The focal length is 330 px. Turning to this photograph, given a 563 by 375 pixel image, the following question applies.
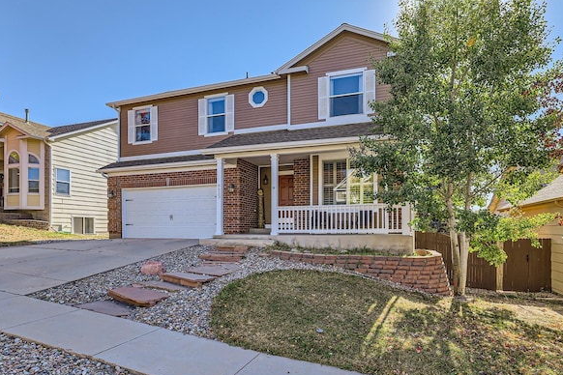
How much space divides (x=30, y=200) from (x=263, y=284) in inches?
600

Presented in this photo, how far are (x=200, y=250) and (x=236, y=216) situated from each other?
2.16 meters

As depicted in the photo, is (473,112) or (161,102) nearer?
(473,112)

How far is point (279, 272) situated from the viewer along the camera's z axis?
22.2ft

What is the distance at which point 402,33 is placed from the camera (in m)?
7.23

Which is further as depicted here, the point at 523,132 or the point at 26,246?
the point at 26,246

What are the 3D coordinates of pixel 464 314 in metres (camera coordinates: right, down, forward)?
(3.25, 2.26, 5.89)

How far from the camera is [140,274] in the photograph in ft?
23.2

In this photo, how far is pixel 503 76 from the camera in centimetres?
642

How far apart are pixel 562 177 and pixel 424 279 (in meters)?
7.84

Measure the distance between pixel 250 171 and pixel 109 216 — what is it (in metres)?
6.47

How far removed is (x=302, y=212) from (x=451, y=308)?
4955mm

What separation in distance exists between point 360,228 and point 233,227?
4228 millimetres

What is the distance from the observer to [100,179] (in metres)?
18.9

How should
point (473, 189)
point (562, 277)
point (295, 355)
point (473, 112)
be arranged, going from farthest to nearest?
point (562, 277), point (473, 189), point (473, 112), point (295, 355)

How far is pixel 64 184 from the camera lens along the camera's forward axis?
16.5m

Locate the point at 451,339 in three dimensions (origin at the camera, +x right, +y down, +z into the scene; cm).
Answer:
(234, 211, 458)

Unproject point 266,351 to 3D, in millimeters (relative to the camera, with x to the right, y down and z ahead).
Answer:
(-179, 1939, 3869)

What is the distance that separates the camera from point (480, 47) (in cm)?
664

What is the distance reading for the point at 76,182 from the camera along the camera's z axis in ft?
56.3

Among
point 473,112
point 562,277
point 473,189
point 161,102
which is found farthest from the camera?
point 161,102

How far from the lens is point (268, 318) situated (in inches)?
185

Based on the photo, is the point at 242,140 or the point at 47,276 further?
the point at 242,140
